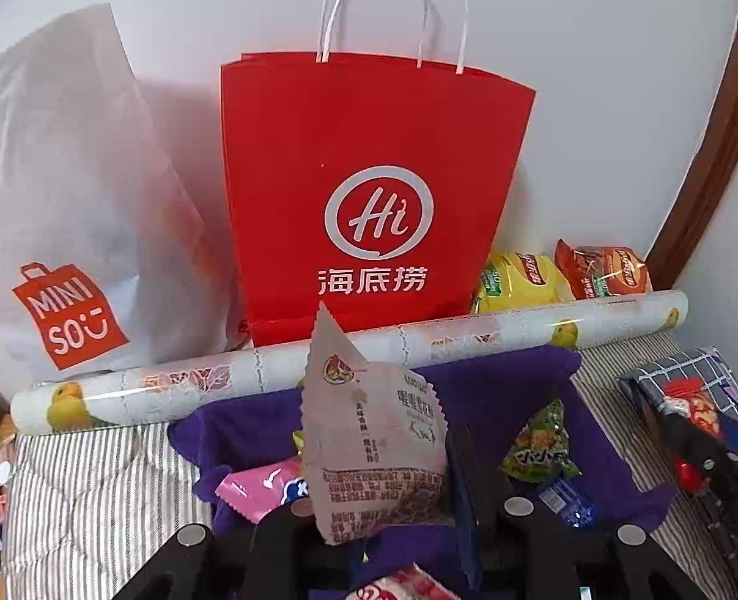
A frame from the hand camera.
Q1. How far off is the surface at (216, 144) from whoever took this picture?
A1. about 31.6cm

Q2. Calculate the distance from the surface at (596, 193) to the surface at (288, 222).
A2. about 44.3cm

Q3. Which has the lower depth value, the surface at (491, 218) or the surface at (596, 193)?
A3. the surface at (491, 218)

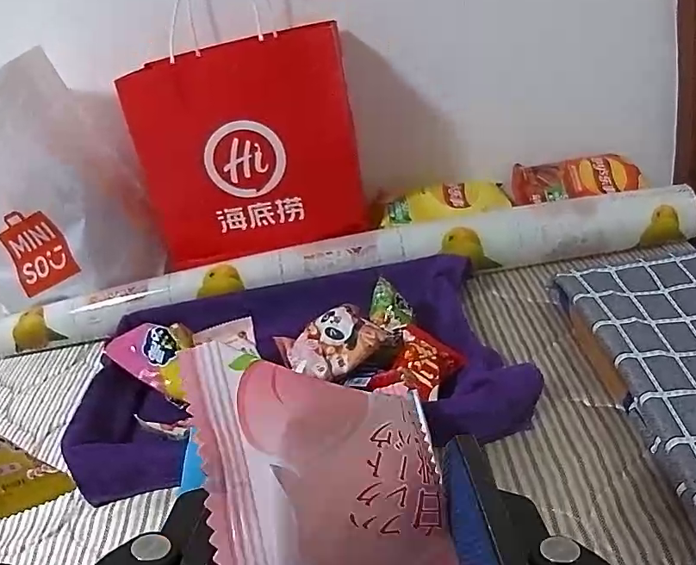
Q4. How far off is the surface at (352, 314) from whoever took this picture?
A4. about 43.2cm

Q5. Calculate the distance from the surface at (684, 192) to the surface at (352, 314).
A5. about 42.3cm

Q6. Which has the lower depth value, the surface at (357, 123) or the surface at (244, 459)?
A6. the surface at (244, 459)

